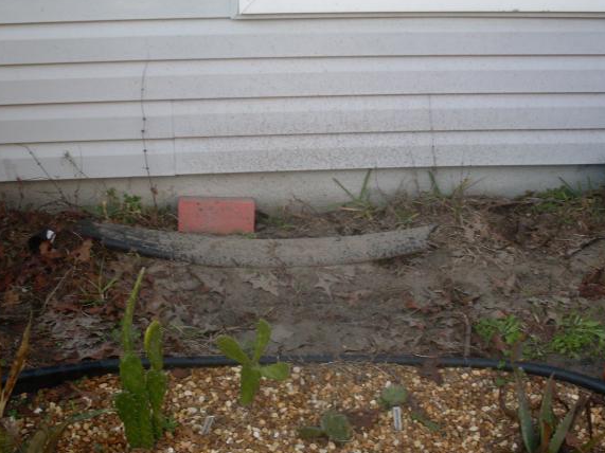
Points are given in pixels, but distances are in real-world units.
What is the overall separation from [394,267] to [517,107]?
117 centimetres

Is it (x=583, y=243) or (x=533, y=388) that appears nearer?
(x=533, y=388)

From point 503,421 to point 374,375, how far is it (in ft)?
1.81

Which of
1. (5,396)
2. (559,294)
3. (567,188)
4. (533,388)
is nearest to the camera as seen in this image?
(5,396)

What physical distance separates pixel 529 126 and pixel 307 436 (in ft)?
7.80

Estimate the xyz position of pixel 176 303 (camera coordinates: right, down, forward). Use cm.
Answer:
(-59, 36, 399)

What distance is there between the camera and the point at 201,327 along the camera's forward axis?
3.84m

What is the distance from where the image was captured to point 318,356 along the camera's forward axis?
11.9ft

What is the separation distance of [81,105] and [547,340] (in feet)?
8.52

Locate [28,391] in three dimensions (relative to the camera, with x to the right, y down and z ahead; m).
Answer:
(-1.09, 0.66, 3.38)

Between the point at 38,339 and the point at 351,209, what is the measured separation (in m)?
1.88

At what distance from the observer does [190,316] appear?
3.92 m

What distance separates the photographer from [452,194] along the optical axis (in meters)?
4.84

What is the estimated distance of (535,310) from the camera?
406 centimetres

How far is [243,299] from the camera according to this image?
4.08 m

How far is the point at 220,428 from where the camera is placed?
326cm

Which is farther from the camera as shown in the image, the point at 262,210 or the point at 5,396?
the point at 262,210

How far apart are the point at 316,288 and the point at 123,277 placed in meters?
0.94

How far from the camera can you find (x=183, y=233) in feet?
14.9

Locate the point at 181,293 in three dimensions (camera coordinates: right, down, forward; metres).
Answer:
(-0.58, 0.32, 4.08)

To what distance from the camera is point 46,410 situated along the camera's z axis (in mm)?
3320

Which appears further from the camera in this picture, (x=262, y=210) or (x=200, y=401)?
(x=262, y=210)

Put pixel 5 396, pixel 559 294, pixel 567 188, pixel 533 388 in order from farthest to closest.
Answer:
pixel 567 188, pixel 559 294, pixel 533 388, pixel 5 396
